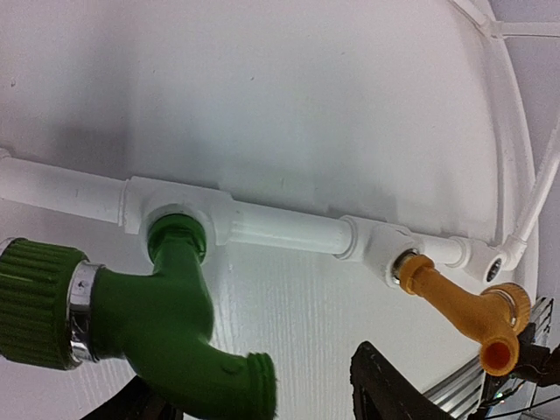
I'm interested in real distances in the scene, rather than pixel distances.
Calculate the distance from point (x=192, y=339) to point (x=352, y=32).
Answer:
29.8 centimetres
Work out how far point (x=192, y=339) is from the camera's viewpoint.
Answer:
6.7 centimetres
Estimate depth: point (x=444, y=163).
Answer:
29.7 centimetres
Is point (x=408, y=222) at less than 55 centimetres from the camera?
Answer:
Yep
From the camera's point of view, is point (x=109, y=199) or point (x=385, y=74) farther away?
Answer:
Point (x=385, y=74)
From this vantage point, how far off is point (x=352, y=32)?
Answer:
25.8 centimetres
Next, the distance between point (x=408, y=222) and point (x=444, y=163).
Answer:
9.6 centimetres
